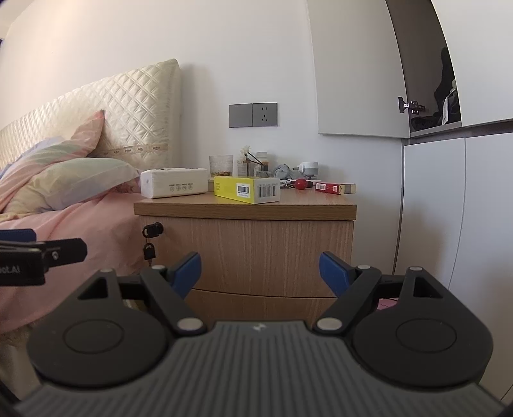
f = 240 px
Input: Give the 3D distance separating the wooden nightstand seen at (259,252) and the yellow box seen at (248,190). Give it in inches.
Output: Approximately 4.2 inches.
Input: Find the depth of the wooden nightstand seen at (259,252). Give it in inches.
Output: Somewhere near 15.5 inches.
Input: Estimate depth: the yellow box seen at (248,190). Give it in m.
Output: The yellow box seen at (248,190) sits about 0.379 meters away.
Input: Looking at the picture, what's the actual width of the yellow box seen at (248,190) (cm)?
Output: Somewhere near 4.0 centimeters.
